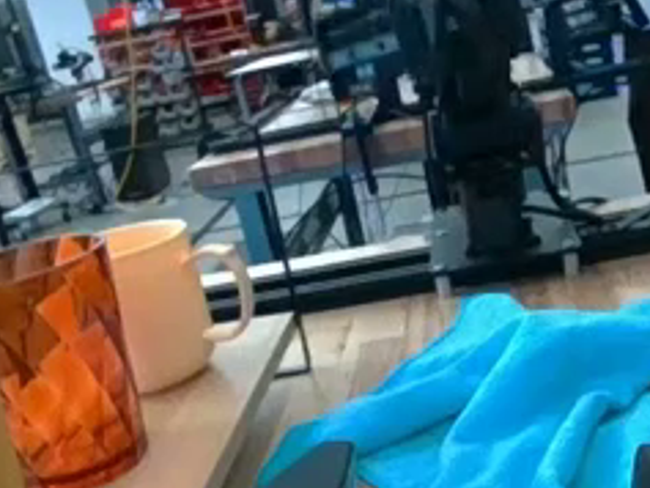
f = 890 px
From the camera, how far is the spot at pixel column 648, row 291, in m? 0.647 metres or so.
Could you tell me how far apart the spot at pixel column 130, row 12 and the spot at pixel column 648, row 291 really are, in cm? ~451.0 centimetres
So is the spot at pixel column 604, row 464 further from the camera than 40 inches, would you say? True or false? False
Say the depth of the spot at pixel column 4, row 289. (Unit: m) Depth: 0.418 metres.
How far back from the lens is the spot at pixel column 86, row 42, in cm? The spot at pixel column 86, row 42 sits about 493.8 centimetres away.
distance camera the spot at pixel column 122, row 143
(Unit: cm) It's roughly 493.9 centimetres from the lens.
